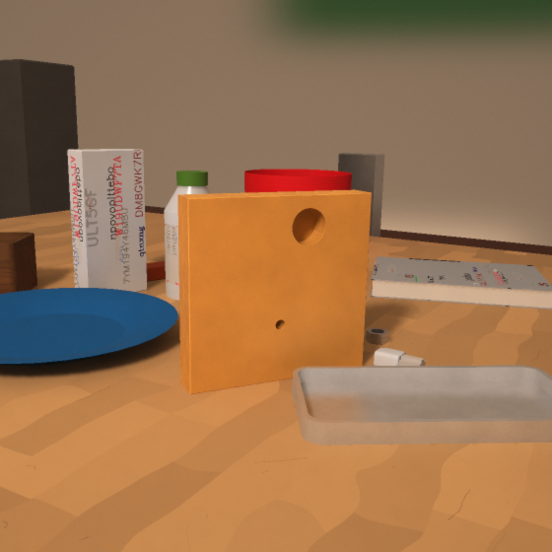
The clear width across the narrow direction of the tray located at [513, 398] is 7.5cm.
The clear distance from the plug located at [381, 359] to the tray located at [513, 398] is 0.9cm.
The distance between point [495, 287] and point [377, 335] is 18.1cm.
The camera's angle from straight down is 77 degrees.
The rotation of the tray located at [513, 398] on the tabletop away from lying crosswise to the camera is 3 degrees.
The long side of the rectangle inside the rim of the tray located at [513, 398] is 16.0cm.
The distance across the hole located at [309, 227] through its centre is 2.5cm.
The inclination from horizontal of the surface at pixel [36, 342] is 0 degrees.
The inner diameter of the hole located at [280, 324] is 0.7cm.
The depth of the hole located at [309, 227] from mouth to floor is 1.5cm.
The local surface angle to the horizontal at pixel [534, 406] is 0 degrees.
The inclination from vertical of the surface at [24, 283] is 0 degrees.
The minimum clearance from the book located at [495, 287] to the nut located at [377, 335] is 12.9cm.
